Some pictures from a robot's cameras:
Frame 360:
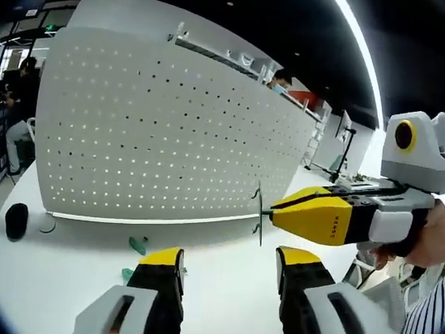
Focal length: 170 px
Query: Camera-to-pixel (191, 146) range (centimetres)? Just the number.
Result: 33.4
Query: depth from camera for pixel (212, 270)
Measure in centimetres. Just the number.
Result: 30.1
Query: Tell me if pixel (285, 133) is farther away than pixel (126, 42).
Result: yes
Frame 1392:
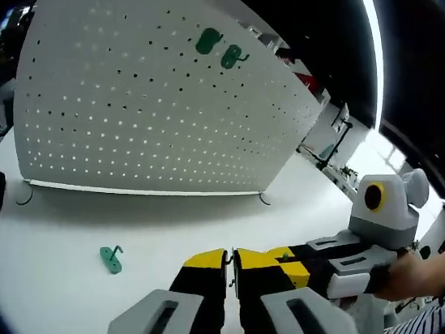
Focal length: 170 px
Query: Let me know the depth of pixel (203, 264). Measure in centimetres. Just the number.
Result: 8.2
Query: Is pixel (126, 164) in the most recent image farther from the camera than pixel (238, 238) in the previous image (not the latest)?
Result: no
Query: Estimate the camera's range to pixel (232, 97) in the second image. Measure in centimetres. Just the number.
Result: 29.9
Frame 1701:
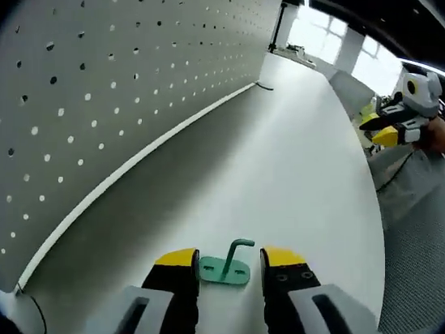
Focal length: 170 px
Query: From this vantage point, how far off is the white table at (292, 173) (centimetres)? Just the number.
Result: 22.7
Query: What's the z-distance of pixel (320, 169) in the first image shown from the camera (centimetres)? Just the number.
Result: 209.8
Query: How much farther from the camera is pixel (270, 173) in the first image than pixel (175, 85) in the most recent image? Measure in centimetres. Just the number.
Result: 30.2
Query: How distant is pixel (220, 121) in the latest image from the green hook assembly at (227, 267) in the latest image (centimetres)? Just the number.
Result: 23.1
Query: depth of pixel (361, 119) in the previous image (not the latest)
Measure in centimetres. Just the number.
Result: 391.8
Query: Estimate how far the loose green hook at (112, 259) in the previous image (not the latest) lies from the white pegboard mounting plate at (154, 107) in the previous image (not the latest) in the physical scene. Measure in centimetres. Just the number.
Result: 24.3
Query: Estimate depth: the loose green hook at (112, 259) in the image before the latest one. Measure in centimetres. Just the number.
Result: 19.1
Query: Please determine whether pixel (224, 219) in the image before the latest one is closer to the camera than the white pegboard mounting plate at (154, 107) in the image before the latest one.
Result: no
